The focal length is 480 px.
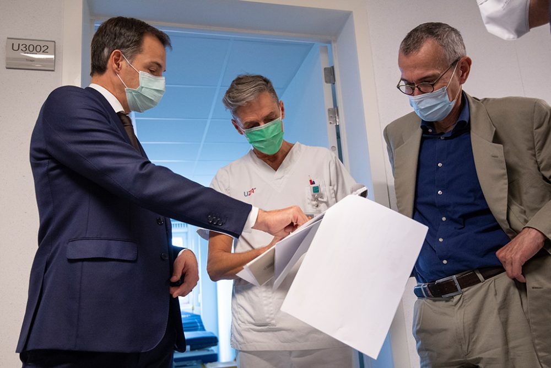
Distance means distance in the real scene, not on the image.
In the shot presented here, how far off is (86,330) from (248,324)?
628 millimetres

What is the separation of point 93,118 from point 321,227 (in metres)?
0.57

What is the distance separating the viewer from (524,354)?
1270mm

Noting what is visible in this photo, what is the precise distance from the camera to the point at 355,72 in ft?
7.68

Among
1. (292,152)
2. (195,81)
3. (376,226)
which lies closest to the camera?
(376,226)

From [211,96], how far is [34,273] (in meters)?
2.99

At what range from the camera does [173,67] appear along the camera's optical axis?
335cm

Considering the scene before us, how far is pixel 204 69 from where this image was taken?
3.43 meters

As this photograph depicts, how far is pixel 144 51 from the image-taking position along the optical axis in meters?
1.41

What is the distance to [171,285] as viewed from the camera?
1.26 m

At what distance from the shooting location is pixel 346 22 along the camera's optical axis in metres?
2.45

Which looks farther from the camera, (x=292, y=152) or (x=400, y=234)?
(x=292, y=152)

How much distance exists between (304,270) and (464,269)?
2.11 feet

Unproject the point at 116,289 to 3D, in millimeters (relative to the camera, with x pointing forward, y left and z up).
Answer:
(1056, 349, -231)

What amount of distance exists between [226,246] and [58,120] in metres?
0.68

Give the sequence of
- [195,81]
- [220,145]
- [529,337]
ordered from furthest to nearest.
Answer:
[220,145] > [195,81] > [529,337]

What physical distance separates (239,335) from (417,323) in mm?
559

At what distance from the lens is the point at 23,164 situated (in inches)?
73.3

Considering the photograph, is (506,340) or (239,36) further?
(239,36)

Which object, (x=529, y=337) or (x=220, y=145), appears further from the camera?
(x=220, y=145)

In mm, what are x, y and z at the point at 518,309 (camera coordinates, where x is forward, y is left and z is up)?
(1312, -664, -343)

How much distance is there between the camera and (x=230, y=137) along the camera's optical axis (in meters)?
5.00

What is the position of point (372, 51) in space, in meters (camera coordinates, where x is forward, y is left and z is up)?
(2.35, -0.48, 0.65)
